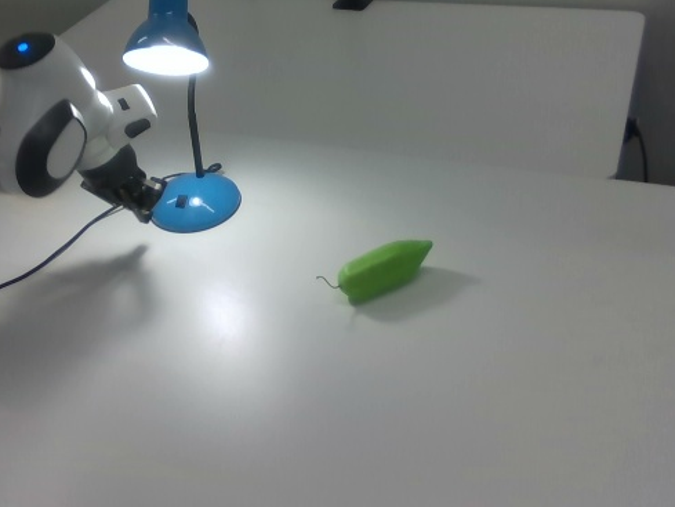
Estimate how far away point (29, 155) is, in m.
0.873
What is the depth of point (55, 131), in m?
0.890
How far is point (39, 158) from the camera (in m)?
0.878
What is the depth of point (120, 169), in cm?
105.0
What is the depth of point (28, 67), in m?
0.883
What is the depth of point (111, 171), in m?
1.042
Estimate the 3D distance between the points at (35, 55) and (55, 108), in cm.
5.9
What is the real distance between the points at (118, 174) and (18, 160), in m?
0.195
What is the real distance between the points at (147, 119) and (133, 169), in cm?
8.4
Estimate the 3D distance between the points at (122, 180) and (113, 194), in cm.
6.1
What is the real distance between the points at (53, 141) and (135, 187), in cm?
21.9
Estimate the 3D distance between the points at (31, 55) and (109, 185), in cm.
22.8
